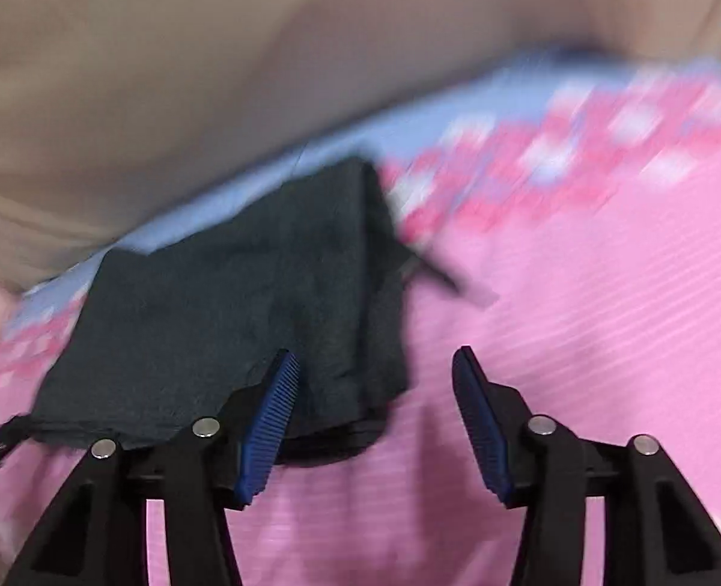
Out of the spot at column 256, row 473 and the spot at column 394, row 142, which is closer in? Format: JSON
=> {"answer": "spot at column 256, row 473"}
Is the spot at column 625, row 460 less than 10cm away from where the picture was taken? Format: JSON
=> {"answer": true}
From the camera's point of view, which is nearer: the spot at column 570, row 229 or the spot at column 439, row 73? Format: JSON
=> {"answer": "spot at column 570, row 229"}
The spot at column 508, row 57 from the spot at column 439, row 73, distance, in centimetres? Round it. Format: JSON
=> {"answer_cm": 8}
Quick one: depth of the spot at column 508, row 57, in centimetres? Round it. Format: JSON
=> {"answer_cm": 29}
